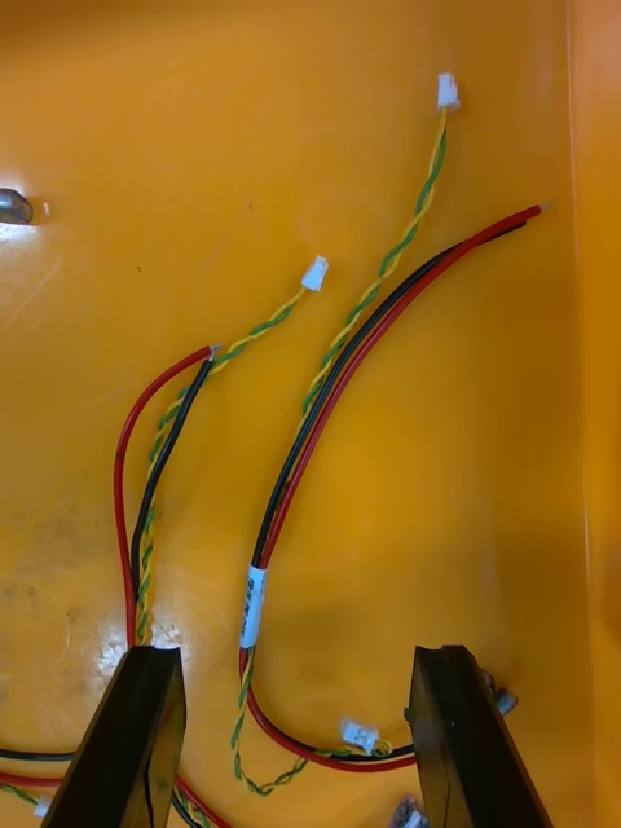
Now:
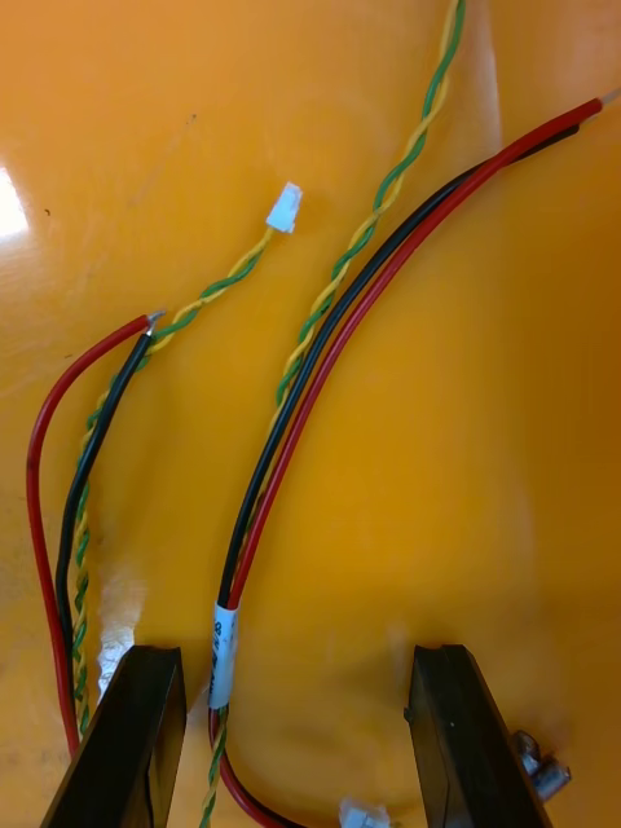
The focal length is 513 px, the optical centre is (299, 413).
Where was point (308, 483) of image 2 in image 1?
[323, 473]
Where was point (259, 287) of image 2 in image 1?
[293, 329]
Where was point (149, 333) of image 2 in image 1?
[210, 359]
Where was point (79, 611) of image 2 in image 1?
[145, 568]
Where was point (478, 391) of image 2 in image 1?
[451, 408]
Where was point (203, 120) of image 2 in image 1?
[258, 210]
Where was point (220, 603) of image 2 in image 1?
[253, 564]
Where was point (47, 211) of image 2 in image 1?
[138, 268]
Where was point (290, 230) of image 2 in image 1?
[318, 289]
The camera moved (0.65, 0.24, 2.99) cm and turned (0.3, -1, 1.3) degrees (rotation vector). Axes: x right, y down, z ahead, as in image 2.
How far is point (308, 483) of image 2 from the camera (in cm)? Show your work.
Same point in image 1: (323, 473)
Lens distortion: small
With the camera's turn undone = (323, 473) rotated by (-0.3, 1, -1.3) degrees = (333, 475)
Disparity in x = 333 − 308 = 25 px
Pixels from centre = 333 − 299 = 34 px
Depth = (focal length × move right − pixels from centre × move ahead) / disparity = (513 × 0.65 − 34 × 2.99) / 25 = (333.45 − 101.66) / 25 = 231.79 / 25 = 9.3 cm
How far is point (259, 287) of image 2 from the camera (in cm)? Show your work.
Same point in image 1: (293, 329)
Lens distortion: small
With the camera's turn undone = (293, 329) rotated by (-0.3, 1, -1.3) degrees = (300, 332)
Disparity in y = 332 − 287 = 45 px
Pixels from centre = 332 − 413 = -81 px
Depth = (focal length × move down − pixels from centre × move ahead) / disparity = (513 × 0.24 − (-81) × 2.99) / 45 = (123.12 − (-242.19)) / 45 = 365.31 / 45 = 8.1 cm
